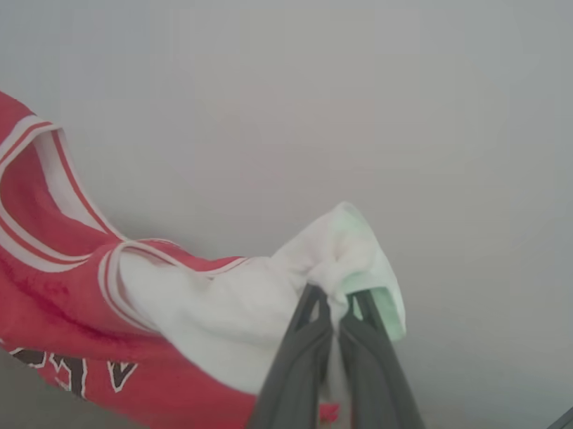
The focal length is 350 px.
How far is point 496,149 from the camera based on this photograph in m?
0.280

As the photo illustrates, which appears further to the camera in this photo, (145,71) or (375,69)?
(145,71)

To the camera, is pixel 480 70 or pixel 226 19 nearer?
pixel 480 70

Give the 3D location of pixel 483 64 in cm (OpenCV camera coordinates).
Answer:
(15.3, -11.8, 25.3)

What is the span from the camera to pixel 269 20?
299 mm

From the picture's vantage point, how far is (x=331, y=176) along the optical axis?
35.5cm

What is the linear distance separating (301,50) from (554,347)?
0.427m

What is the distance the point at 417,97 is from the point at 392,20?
6.4 centimetres

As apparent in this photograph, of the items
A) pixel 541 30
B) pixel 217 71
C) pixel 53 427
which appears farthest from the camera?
pixel 217 71

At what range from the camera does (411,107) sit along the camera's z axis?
0.952ft

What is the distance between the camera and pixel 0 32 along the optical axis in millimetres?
412

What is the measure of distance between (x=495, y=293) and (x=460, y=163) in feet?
0.529

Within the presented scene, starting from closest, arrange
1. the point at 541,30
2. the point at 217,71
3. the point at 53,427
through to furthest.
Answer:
the point at 541,30
the point at 53,427
the point at 217,71

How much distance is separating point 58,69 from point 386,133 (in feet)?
1.220

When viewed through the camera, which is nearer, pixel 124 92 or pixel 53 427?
pixel 53 427

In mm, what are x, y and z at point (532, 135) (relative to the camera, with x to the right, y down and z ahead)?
(203, -66, 263)

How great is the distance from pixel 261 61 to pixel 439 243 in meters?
0.251

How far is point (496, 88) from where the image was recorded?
10.13 inches

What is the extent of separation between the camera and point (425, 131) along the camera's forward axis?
296 mm

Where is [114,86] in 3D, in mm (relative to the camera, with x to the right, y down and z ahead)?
(-187, -141, 400)

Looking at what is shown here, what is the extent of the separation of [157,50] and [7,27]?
19.2 cm

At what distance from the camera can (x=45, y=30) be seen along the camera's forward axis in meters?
0.388

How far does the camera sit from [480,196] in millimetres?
306
